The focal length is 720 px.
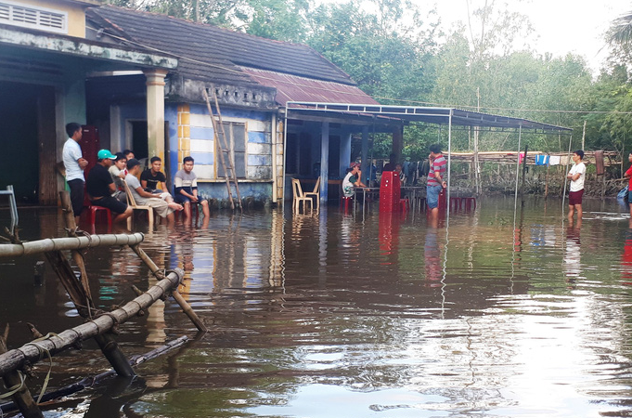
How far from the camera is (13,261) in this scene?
8411mm

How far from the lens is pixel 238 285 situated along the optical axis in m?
6.98

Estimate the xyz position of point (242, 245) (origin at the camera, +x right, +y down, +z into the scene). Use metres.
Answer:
(-1.04, 0.52, 10.18)

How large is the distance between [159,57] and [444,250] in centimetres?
824

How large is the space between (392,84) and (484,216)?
15255 mm

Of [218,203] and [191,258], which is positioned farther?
[218,203]

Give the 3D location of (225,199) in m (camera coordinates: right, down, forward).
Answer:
(-2.30, -0.25, 18.38)

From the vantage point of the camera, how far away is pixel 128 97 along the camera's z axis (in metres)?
17.3

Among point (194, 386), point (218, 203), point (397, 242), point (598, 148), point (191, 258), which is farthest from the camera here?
point (598, 148)

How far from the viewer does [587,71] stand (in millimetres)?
41902

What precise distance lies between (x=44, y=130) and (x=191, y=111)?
11.2ft

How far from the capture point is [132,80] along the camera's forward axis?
16.9m

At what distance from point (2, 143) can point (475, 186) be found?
18447 mm

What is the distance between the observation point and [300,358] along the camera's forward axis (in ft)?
14.8

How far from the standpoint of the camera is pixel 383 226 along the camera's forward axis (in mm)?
13747

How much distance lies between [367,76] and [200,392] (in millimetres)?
28289

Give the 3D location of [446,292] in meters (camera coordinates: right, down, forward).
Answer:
(1.23, 0.78, 6.74)

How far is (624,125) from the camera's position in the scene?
1074 inches

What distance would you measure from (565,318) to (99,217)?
9.46 meters

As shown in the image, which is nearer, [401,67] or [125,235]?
[125,235]

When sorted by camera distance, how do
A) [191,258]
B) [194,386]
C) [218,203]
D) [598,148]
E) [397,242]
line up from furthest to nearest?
[598,148], [218,203], [397,242], [191,258], [194,386]

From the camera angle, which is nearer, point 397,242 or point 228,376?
point 228,376

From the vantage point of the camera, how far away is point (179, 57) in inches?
668
